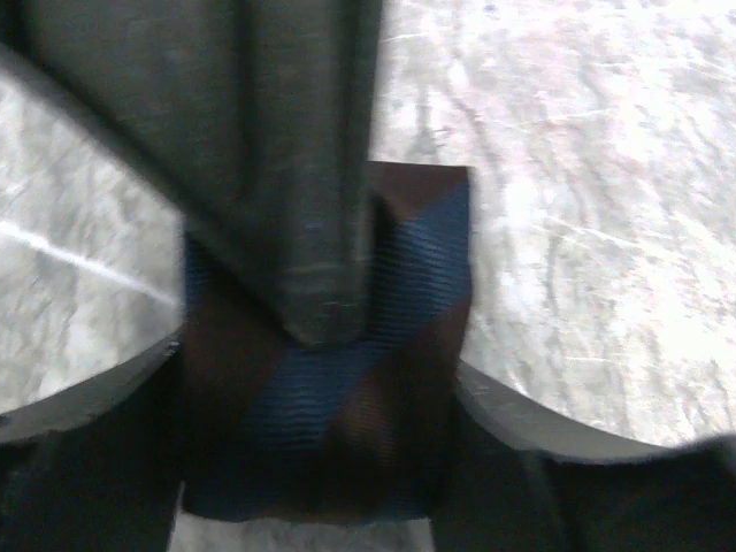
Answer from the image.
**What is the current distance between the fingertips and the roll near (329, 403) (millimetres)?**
53

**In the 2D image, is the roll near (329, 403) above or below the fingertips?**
below

